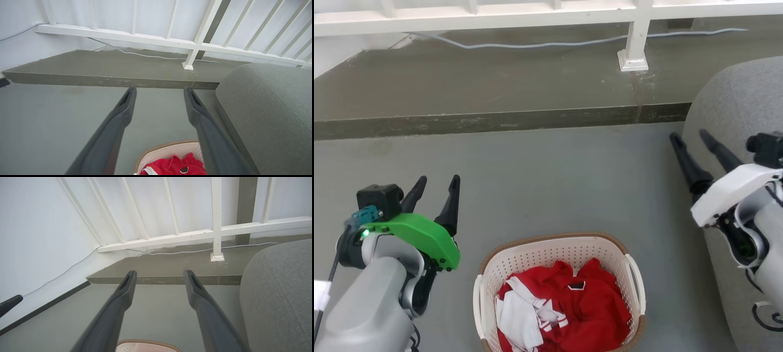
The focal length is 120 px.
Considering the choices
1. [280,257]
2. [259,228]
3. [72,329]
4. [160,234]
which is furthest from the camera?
[160,234]

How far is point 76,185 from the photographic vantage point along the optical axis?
70.6cm

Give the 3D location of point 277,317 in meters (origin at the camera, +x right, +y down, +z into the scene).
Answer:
(0.229, 0.100, 0.212)

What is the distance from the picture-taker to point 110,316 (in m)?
0.066

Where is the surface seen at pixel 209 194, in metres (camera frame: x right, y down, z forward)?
(0.328, -0.420, 0.710)

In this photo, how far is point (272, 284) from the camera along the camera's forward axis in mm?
249

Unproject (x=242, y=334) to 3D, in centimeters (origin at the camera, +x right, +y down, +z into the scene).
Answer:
(32.0, 25.7, 42.5)

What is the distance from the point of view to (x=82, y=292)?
969 mm

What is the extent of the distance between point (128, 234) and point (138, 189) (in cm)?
36.7

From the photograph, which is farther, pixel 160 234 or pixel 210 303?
pixel 160 234

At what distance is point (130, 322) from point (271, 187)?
857 millimetres

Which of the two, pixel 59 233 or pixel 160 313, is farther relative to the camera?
pixel 59 233

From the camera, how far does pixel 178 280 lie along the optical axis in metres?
0.699

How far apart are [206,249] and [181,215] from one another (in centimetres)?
29.4

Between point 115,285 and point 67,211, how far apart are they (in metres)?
0.583

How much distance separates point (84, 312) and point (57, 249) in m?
0.467

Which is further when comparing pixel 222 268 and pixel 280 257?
pixel 222 268

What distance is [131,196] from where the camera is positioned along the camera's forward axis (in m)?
0.597

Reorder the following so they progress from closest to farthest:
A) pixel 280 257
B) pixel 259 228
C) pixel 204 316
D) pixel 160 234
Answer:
pixel 204 316, pixel 280 257, pixel 259 228, pixel 160 234

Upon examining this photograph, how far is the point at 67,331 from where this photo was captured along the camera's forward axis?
0.695m

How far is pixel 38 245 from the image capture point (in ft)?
2.445

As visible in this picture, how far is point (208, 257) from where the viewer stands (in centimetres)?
72.2

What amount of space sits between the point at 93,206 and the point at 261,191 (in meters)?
0.985
